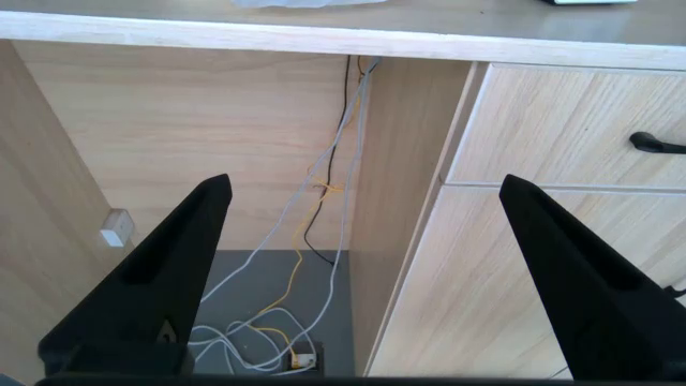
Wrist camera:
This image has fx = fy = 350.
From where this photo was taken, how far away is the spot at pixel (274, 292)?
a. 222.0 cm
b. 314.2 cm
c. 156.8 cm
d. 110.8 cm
d.
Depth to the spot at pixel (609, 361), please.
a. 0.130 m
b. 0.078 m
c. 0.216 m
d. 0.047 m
b.
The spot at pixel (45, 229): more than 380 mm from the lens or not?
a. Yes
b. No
a.
